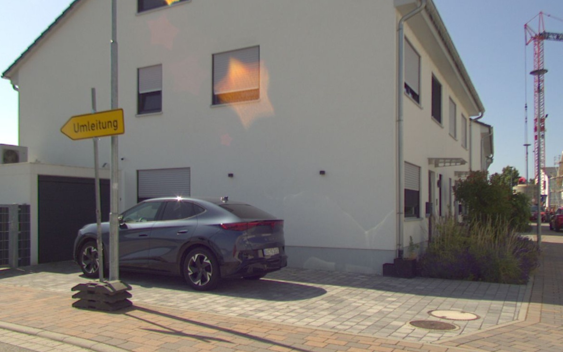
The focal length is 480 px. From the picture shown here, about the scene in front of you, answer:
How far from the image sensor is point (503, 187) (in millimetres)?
15262

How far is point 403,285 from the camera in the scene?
877 cm

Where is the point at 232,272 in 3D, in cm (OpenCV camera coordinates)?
(-78, 151, 767)

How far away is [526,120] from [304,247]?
218 ft

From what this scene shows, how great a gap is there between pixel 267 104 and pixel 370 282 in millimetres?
4917

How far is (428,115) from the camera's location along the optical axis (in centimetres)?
1365

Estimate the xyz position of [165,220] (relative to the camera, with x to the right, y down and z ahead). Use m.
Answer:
(-2.06, 0.77, 8.47)

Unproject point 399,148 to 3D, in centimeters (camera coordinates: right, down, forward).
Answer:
(255, -57, 1057)

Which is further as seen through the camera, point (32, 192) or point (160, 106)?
point (160, 106)

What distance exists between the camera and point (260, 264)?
26.2ft

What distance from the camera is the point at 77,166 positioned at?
14.7 m

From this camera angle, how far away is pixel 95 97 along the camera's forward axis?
14438mm

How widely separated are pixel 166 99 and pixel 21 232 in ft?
16.2

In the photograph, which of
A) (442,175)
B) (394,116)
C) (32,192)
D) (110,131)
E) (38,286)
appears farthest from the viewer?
(442,175)

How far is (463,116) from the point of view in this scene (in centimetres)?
2068

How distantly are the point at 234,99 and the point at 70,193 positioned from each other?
192 inches

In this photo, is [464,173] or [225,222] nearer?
[225,222]

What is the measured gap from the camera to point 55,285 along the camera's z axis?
8.40m

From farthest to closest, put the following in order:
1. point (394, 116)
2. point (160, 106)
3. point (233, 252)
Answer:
point (160, 106) → point (394, 116) → point (233, 252)

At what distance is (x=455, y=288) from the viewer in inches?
329

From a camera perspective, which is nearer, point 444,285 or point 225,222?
point 225,222

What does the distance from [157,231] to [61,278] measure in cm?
250

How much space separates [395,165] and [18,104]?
1294 centimetres
